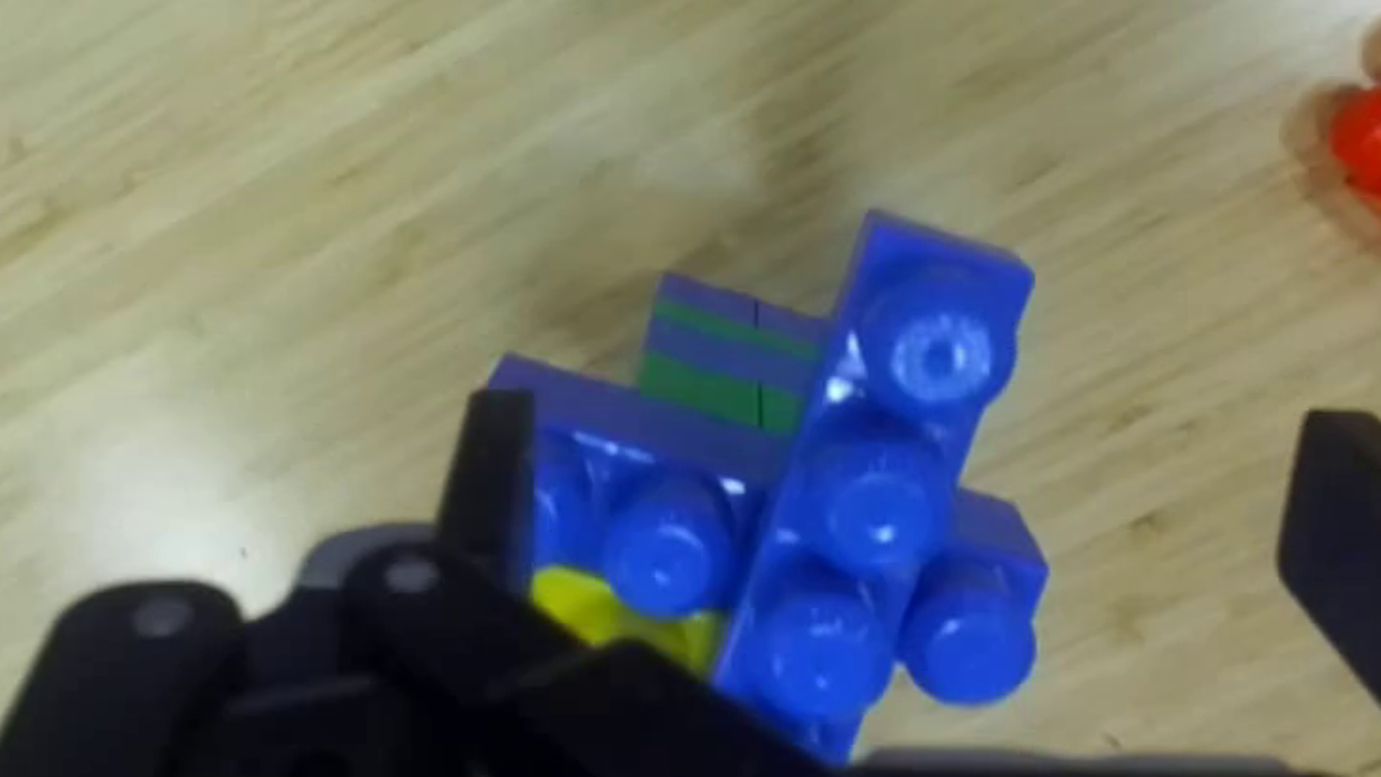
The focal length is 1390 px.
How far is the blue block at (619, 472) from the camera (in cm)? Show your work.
Actual size ≈ 4.0 cm
Edge pixels: (590, 572), (641, 397)
Size in the image = sqrt((641 - 590)^2 + (572 - 397)^2) = 182 px
Distance = focal length * actual size / size in the image = 1390 * 4.0 / 182 = 30.5 cm
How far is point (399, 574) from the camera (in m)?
0.113
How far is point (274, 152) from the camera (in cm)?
45.2
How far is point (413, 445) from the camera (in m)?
0.472
